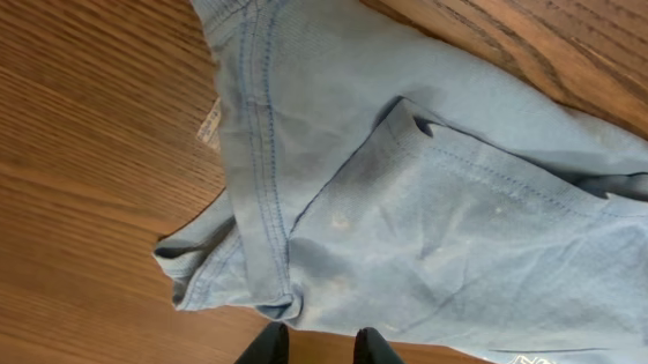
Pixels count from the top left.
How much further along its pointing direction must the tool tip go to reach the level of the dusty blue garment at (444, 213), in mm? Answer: 84 millimeters
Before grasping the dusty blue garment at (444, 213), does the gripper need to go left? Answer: no
